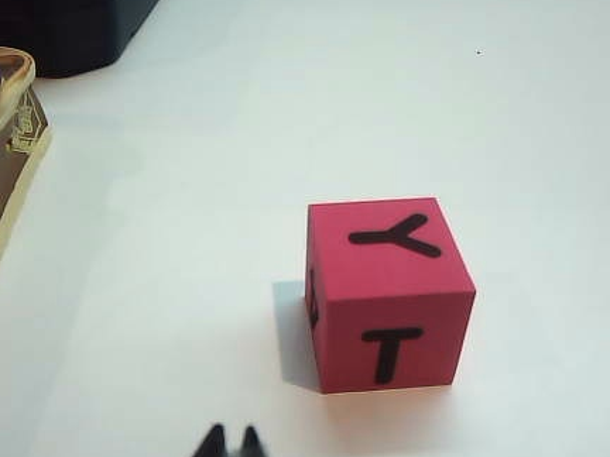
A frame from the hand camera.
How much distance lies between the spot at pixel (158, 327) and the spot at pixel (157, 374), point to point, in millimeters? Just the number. 23
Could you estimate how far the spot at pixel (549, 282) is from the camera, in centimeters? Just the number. 28.5
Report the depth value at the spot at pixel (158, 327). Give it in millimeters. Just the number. 262
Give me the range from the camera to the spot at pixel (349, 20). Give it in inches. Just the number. 19.6
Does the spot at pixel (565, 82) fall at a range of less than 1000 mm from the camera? yep
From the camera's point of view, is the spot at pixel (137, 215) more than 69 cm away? nope
